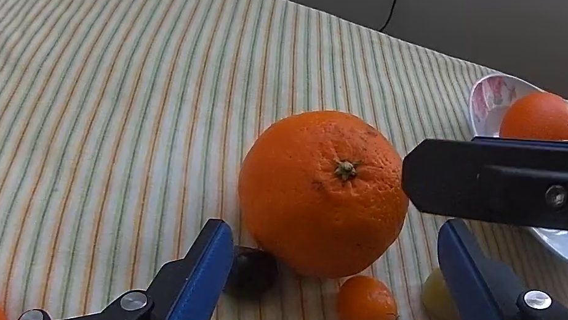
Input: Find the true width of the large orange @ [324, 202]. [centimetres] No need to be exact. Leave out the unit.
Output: 7
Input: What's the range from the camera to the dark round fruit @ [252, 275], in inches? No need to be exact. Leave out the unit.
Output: 6
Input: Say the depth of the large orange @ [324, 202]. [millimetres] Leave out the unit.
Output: 136
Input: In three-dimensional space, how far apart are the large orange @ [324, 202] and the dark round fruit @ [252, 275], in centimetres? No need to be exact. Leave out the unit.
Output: 4
